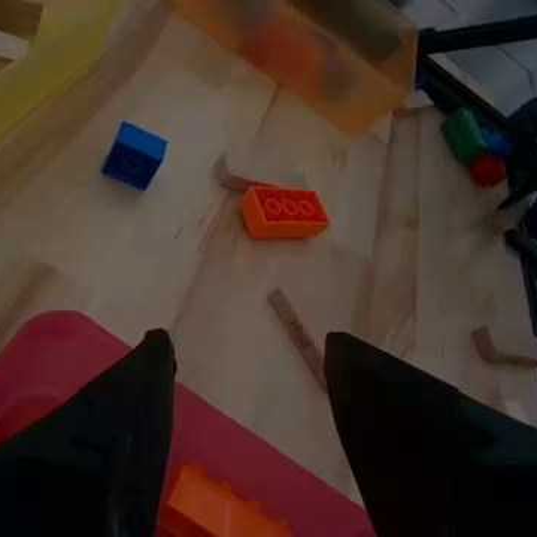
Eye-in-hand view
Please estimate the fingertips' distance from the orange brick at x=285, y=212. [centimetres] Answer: 25.4
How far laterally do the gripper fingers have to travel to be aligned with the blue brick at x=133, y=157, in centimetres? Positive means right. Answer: -6.0
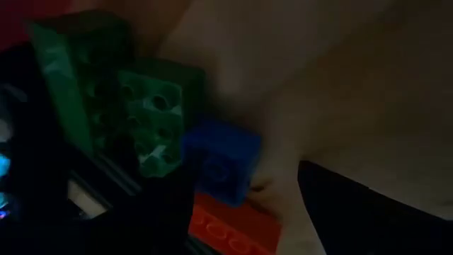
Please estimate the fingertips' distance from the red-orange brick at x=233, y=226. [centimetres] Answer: 4.0
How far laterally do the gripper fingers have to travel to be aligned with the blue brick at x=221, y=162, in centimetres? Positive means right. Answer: -1.3
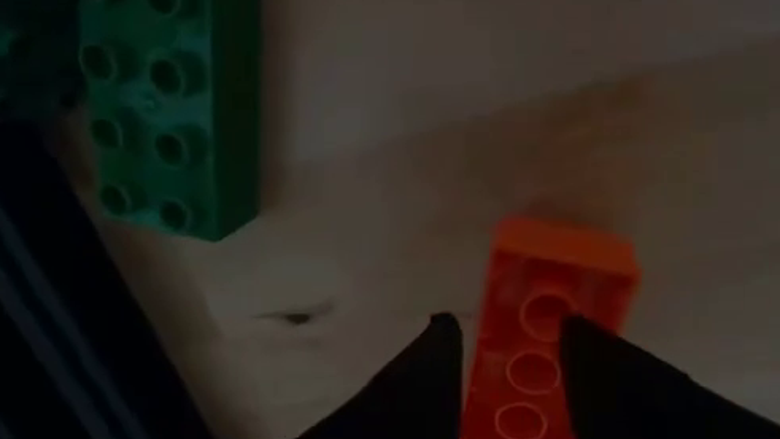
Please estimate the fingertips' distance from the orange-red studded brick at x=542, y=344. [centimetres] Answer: 0.7
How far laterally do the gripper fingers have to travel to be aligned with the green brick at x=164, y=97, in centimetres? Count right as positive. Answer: -7.8
